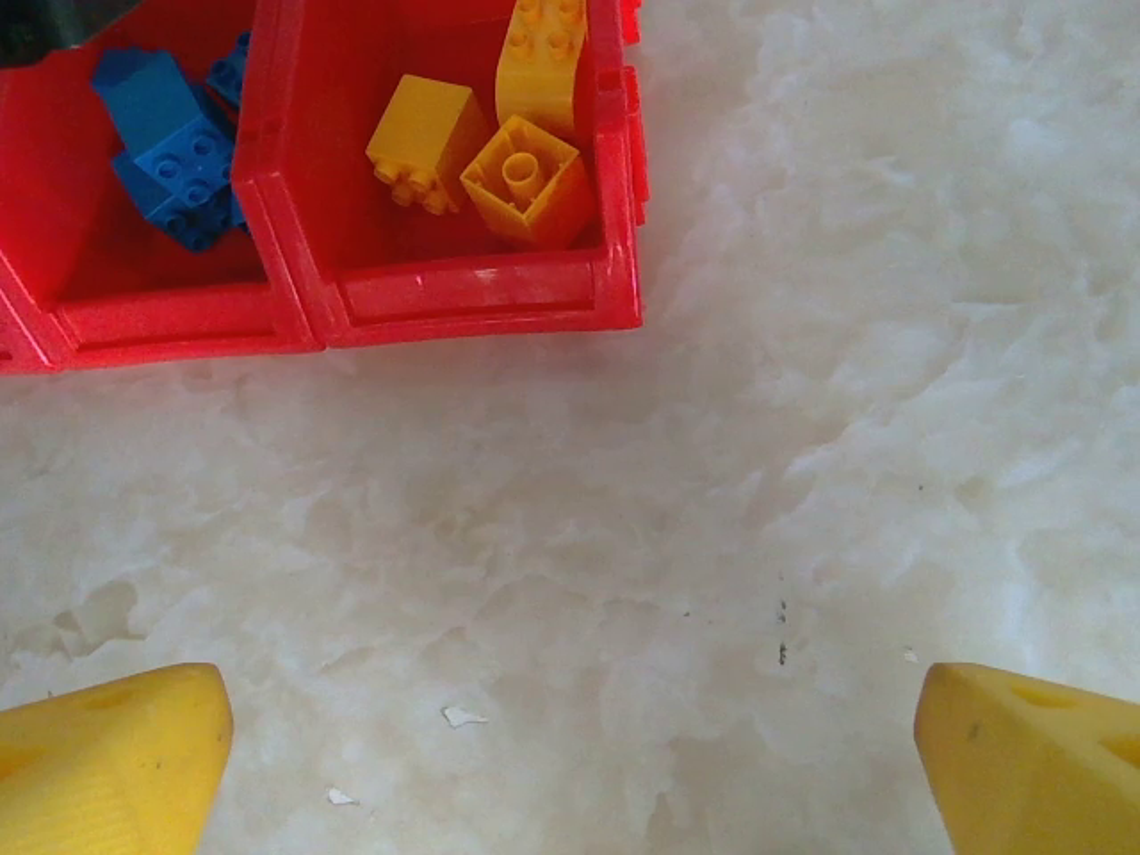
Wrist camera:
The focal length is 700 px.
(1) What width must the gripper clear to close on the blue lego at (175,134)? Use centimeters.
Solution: 3.7 centimetres
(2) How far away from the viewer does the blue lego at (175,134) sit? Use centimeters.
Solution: 25.7 centimetres
